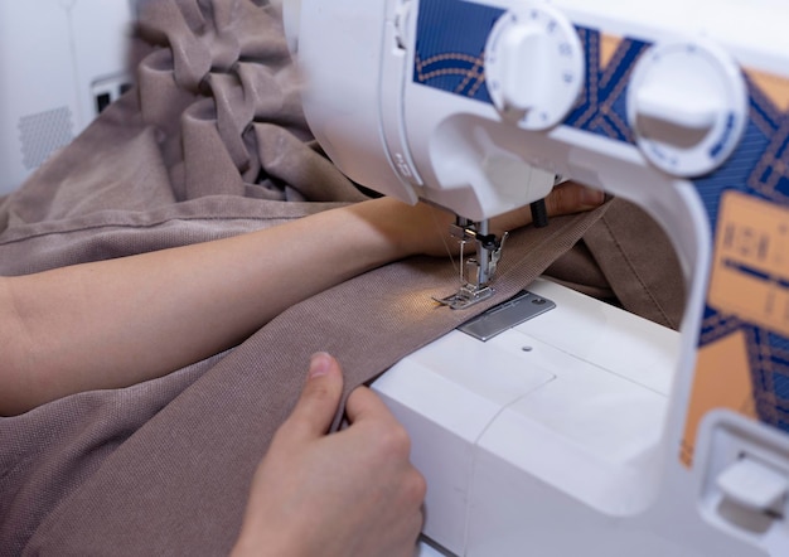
Edge to edge, the stitch selector dial at (x=687, y=106) spans 4.9 centimetres.
Looking at the presser foot and the stitch selector dial at (x=687, y=106), what sits nearer the lens is the stitch selector dial.
